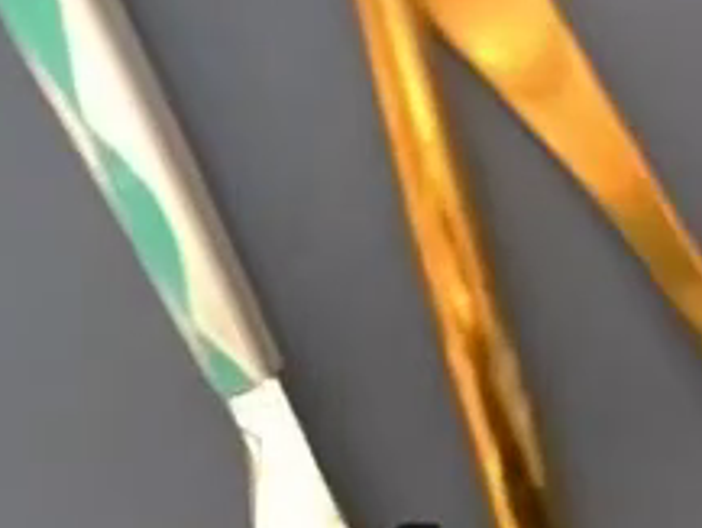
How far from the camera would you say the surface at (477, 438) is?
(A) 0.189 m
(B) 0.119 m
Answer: B
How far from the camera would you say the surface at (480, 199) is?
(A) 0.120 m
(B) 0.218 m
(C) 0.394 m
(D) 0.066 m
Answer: A
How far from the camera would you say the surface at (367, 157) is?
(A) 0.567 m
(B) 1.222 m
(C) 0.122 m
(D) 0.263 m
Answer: C
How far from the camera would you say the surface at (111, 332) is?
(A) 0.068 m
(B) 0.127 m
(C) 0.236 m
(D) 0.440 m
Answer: B
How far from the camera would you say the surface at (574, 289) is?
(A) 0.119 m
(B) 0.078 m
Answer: A
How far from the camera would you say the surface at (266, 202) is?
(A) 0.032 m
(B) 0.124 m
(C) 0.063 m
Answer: B
